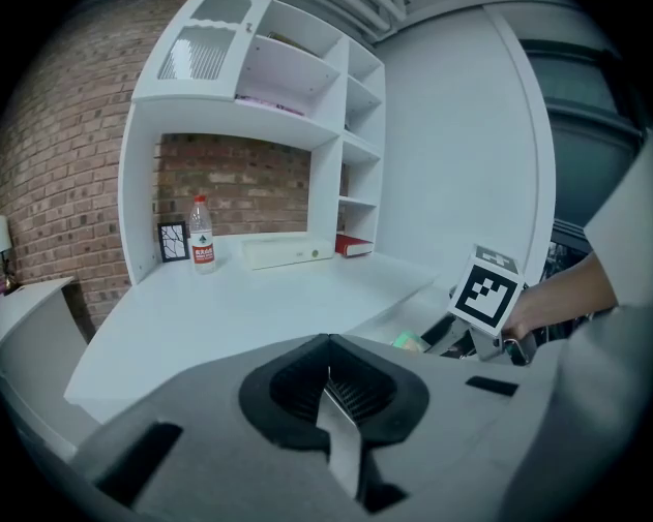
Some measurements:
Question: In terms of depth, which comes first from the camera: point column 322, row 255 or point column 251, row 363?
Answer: point column 251, row 363

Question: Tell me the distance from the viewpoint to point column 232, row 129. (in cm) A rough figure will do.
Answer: 44 cm

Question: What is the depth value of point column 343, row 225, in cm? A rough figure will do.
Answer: 101 cm

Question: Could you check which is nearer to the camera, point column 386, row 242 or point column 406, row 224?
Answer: point column 406, row 224

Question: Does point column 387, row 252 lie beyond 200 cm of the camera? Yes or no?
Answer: no

